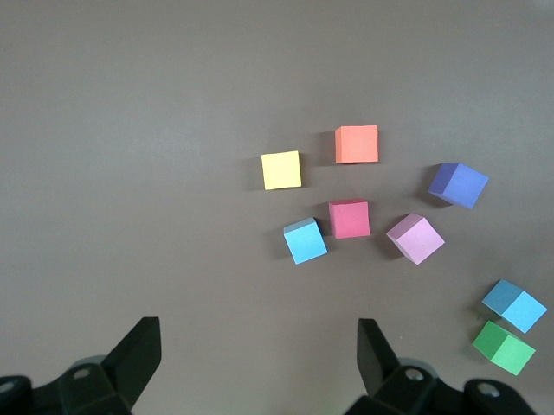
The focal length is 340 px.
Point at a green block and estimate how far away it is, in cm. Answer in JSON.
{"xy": [503, 347], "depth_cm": 61.4}
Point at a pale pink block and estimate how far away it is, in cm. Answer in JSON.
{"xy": [414, 235], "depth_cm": 58.5}
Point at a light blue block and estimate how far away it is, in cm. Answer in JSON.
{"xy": [506, 298], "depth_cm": 62.0}
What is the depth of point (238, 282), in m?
0.658
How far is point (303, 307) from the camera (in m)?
0.665
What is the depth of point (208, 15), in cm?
59.3
